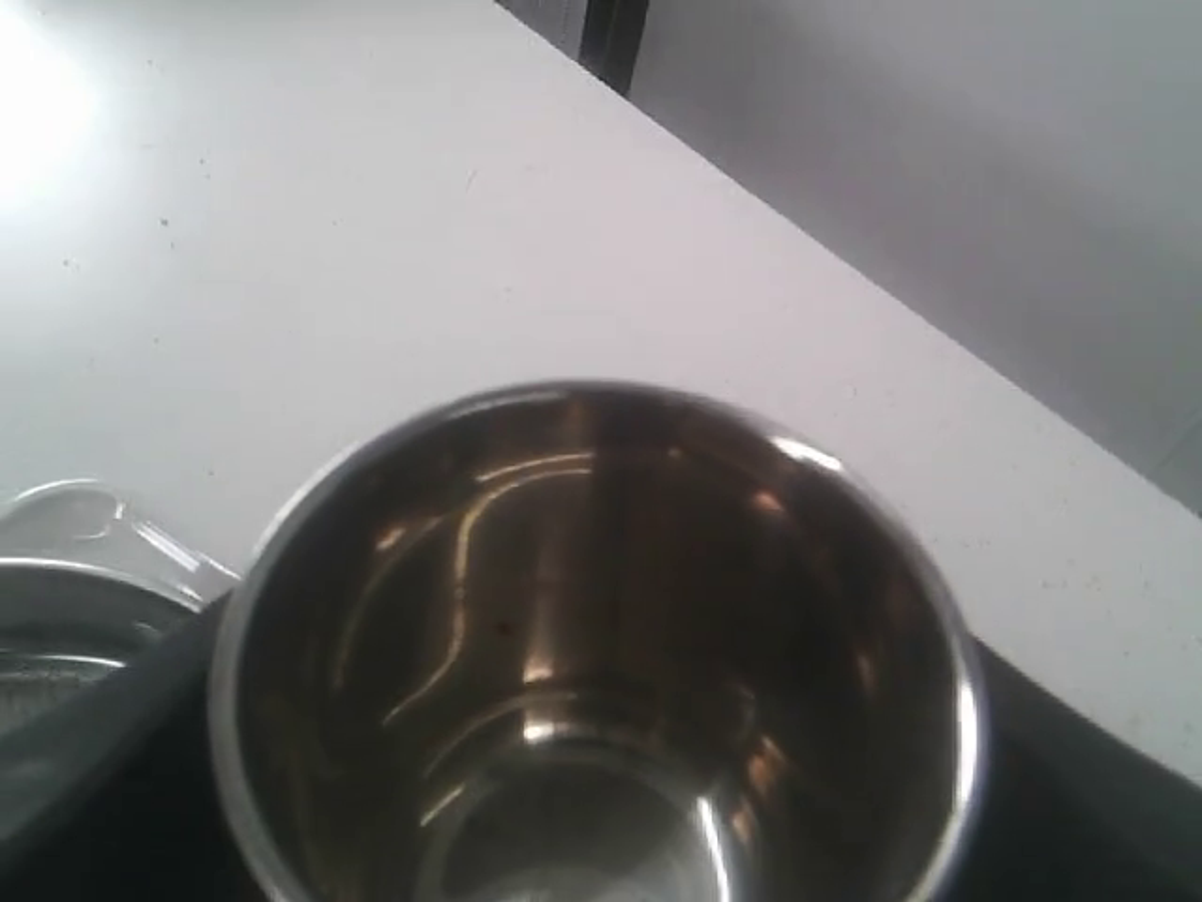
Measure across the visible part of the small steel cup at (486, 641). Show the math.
Real span ≈ 7.5 cm
Edge pixels: (216, 641), (968, 641)
Span in pixels = 968 − 216 = 752 px
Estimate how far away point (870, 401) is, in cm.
43.9
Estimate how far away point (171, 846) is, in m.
0.09
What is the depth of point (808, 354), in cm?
45.5
